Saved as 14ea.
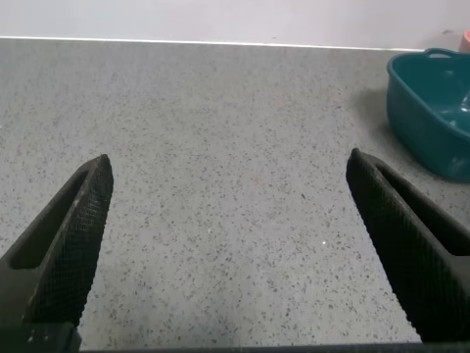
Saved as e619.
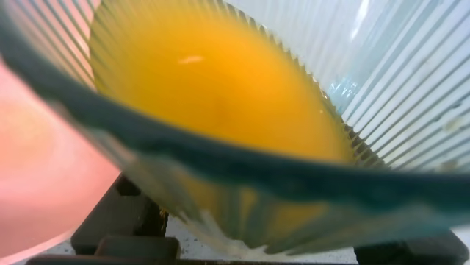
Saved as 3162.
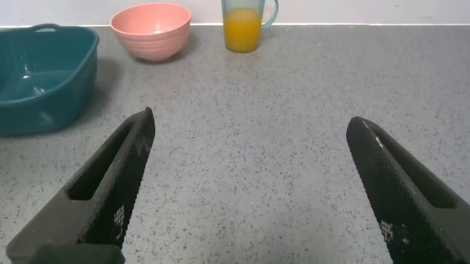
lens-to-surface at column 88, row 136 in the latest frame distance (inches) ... 15
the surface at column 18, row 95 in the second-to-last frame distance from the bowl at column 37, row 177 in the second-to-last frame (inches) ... 2
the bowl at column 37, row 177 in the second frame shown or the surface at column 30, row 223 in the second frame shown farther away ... bowl at column 37, row 177 in the second frame shown
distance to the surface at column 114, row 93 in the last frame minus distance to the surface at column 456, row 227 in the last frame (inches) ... 15
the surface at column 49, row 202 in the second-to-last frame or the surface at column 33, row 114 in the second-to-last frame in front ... surface at column 49, row 202 in the second-to-last frame
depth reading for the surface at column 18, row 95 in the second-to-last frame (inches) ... 6
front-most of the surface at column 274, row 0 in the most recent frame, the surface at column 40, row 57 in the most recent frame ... surface at column 40, row 57 in the most recent frame
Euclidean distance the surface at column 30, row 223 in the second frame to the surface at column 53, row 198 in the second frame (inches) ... 1
